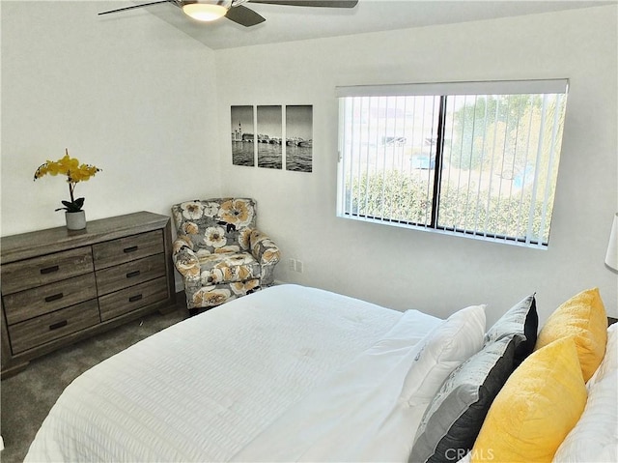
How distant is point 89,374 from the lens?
6.11ft

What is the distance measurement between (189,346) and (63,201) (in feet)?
6.12

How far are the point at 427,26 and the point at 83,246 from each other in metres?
2.86

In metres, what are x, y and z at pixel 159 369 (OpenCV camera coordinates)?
(-0.64, 0.59, 1.86)

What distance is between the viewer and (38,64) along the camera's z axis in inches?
123

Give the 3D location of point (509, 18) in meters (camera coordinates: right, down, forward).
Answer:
(1.24, -1.31, 2.69)

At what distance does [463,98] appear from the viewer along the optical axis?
9.80ft

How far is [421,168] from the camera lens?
328 centimetres

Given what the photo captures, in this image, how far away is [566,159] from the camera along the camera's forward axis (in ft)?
8.74

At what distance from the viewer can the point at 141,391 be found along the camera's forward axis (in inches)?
67.6

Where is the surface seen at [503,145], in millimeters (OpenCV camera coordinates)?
(1287, -568, 2879)

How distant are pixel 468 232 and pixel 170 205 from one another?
2708 mm

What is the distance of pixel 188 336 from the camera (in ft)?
6.98

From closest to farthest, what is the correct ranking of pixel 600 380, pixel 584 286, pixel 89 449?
pixel 600 380 → pixel 89 449 → pixel 584 286

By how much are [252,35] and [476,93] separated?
6.47ft

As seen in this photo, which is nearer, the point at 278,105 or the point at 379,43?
the point at 379,43

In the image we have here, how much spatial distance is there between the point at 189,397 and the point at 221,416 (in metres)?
0.18

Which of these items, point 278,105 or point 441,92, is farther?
point 278,105

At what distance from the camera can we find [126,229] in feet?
11.0

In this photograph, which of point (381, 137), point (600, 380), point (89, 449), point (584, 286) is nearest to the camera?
point (600, 380)

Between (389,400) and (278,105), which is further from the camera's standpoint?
(278,105)

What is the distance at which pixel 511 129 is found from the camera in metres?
2.84

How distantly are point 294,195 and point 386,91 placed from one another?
128 centimetres
